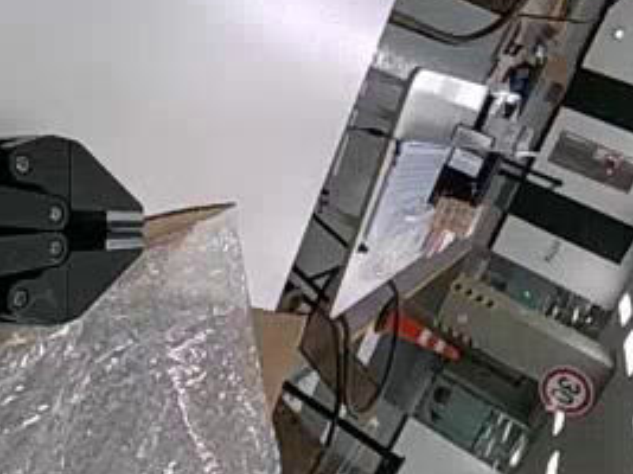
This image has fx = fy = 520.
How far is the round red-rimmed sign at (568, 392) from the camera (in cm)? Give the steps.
Actual size ~ 43.5 cm
Opposite edges: (541, 392), (593, 392)
Size in the image = 593 - 541 = 52 px
Distance from the camera = focal length * actual size / size in the image = 520 * 43.5 / 52 = 435.0 cm
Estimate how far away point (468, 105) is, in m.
1.368
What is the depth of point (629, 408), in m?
5.770
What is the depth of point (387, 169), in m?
1.067
